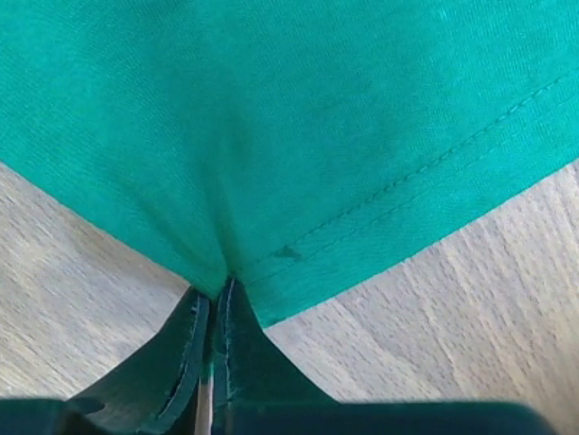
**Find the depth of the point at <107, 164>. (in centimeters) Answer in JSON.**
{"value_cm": 12}

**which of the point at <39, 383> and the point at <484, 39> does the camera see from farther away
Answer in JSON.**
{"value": "point at <39, 383>"}

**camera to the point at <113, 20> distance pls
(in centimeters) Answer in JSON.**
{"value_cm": 11}

